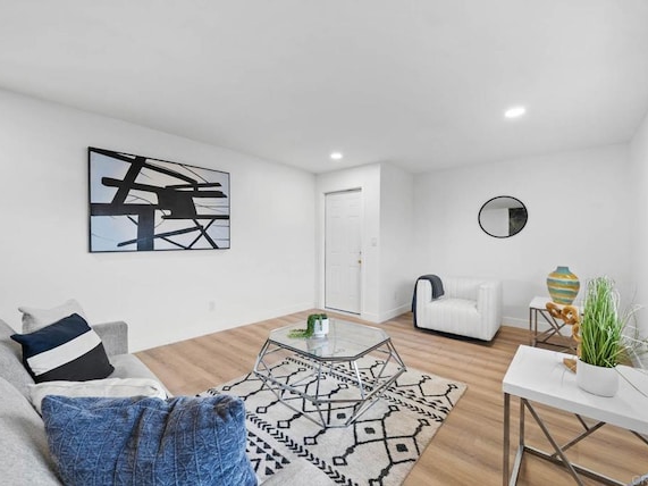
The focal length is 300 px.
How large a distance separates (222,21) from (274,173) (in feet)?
9.07

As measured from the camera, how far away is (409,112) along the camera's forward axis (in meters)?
2.73

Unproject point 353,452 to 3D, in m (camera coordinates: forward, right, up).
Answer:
(1.68, 0.16, -1.17)

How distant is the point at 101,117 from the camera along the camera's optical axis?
2.76 metres

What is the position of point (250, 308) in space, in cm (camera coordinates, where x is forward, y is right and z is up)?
(408, -102, -89)

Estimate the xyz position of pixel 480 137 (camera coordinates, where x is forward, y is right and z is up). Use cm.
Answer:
(335, 170, 115)

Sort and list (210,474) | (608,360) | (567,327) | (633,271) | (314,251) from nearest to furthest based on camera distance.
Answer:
(210,474) < (608,360) < (633,271) < (567,327) < (314,251)

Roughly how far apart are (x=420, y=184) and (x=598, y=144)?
2157mm

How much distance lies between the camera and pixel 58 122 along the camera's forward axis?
8.23 ft

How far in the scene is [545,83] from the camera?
7.35 ft

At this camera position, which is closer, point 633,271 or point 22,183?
point 22,183

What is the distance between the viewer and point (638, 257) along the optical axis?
10.0ft

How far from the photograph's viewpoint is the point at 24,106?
7.71 ft

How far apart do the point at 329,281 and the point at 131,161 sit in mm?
3216

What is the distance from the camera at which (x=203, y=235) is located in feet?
11.5

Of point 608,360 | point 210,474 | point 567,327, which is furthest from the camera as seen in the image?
point 567,327

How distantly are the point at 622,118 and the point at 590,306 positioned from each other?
2.75 metres

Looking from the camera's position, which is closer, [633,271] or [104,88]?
[104,88]

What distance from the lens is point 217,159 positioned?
3.65 metres

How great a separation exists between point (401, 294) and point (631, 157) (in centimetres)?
309

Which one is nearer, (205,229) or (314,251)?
(205,229)

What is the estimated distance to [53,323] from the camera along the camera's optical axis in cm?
147

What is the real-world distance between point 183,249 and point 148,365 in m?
1.22
